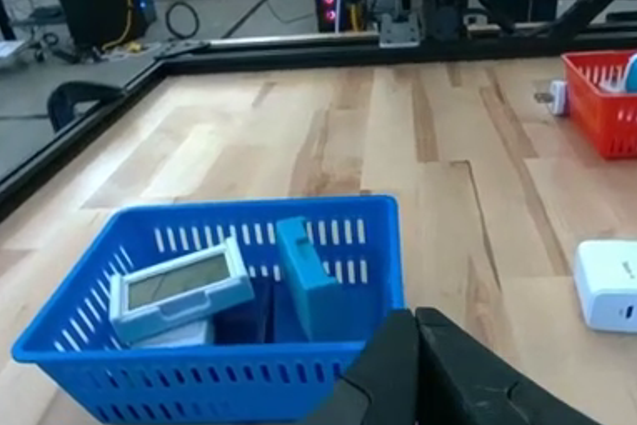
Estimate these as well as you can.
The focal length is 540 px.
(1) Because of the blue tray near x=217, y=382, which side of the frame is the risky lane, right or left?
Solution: left
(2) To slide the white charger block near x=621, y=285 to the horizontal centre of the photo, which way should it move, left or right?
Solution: left
